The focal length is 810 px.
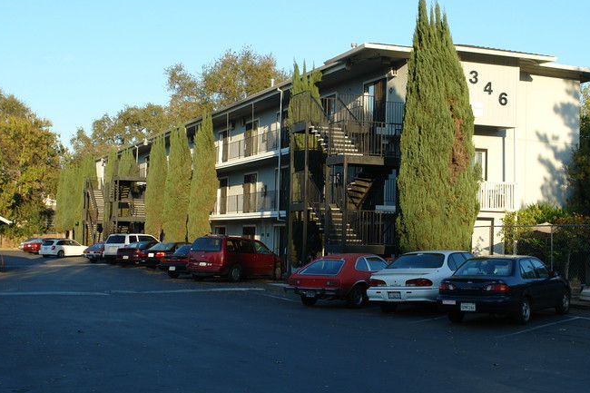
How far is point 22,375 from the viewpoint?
34.2 ft

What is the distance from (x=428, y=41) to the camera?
1050 inches

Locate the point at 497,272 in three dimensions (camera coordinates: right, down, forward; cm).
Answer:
(428, 161, 1699)

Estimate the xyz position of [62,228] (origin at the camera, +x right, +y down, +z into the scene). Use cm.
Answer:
(-2234, 304, 7930)

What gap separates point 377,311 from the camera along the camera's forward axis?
20.3m

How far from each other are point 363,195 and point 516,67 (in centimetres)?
827

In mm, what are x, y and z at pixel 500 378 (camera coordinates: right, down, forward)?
(2673, 2360, 10471)

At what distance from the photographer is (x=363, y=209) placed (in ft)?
106

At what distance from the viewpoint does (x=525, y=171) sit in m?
33.7

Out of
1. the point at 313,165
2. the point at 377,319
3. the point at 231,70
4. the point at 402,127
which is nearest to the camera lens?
the point at 377,319

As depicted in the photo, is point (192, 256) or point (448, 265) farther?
point (192, 256)

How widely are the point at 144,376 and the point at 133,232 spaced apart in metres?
54.1

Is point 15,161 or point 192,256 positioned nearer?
point 192,256

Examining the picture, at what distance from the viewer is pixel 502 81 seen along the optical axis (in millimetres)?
32195

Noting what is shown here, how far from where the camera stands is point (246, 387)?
966cm

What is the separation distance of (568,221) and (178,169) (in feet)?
77.9

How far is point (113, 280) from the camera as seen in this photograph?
3157 cm

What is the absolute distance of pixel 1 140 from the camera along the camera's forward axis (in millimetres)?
73643

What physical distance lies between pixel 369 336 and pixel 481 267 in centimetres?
383

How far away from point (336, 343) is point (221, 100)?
5875 cm

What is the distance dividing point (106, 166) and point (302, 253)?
122 feet

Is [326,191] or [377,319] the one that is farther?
[326,191]

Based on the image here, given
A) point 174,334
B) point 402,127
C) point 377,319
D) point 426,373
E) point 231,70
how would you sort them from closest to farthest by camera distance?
point 426,373 → point 174,334 → point 377,319 → point 402,127 → point 231,70
